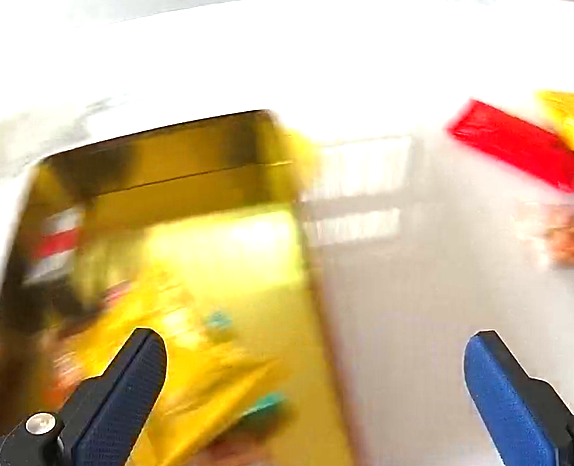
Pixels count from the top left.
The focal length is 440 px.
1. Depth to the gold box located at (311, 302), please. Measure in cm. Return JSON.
{"value_cm": 24.2}
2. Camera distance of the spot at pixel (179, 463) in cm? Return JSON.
{"value_cm": 16.1}
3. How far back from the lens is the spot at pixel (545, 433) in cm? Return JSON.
{"value_cm": 6.5}
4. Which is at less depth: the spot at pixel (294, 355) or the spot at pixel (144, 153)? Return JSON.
{"value": "spot at pixel (294, 355)"}
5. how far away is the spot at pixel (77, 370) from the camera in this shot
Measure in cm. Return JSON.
{"value_cm": 19.7}
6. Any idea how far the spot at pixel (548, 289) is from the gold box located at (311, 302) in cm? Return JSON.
{"value_cm": 14.5}
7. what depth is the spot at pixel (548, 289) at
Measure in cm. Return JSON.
{"value_cm": 22.7}
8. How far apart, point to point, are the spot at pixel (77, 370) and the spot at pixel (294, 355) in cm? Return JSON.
{"value_cm": 11.5}
